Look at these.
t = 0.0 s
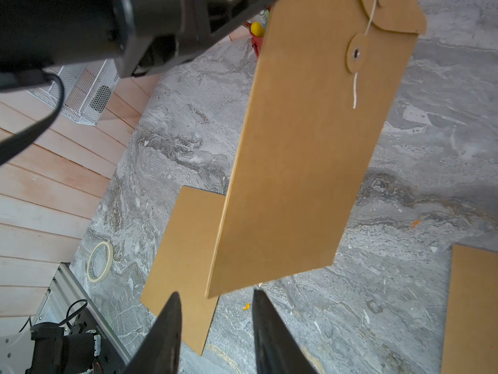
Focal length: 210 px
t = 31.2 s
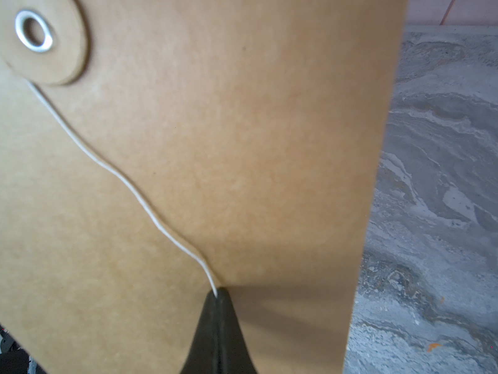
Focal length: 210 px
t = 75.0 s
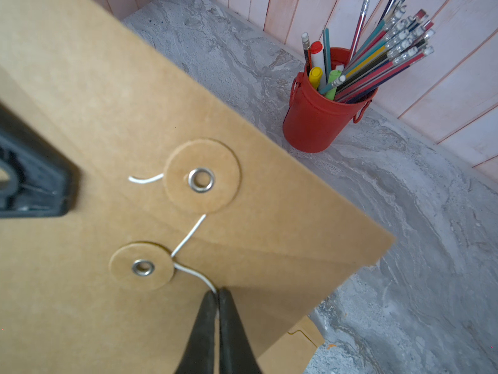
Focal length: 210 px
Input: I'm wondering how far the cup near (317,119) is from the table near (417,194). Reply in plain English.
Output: I get 21.8 cm.
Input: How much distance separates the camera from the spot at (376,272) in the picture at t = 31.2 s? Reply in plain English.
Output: Estimated at 25.6 cm.
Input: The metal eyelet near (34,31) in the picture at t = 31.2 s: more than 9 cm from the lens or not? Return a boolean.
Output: false
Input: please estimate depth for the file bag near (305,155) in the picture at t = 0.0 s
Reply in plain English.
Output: Its depth is about 13.9 cm.
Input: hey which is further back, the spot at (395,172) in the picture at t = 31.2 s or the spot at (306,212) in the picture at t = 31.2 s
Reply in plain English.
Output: The spot at (395,172) in the picture at t = 31.2 s lies farther out.
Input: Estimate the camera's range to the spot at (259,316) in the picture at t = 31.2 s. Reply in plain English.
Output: The depth is 9.2 cm.
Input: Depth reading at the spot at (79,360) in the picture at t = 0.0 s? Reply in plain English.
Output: Close to 33.9 cm.
